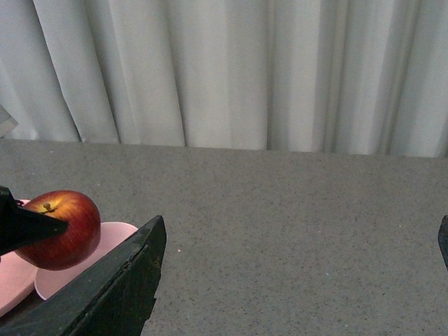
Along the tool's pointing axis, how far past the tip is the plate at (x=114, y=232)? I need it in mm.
About 252 mm
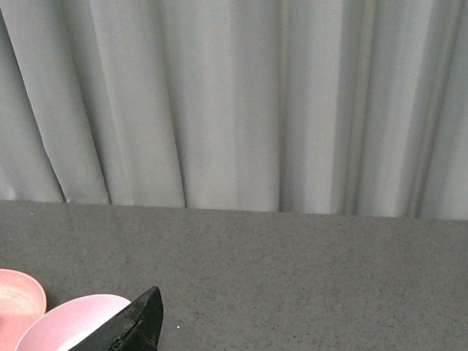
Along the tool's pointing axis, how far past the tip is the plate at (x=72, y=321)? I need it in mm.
About 234 mm
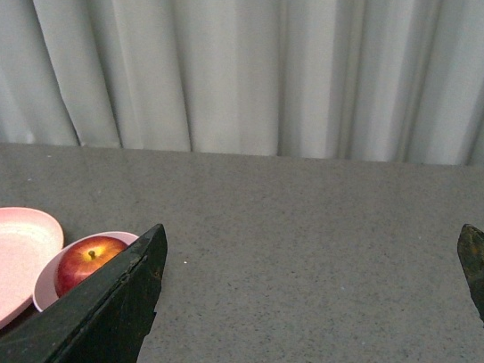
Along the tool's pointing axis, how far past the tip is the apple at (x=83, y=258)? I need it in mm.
About 193 mm
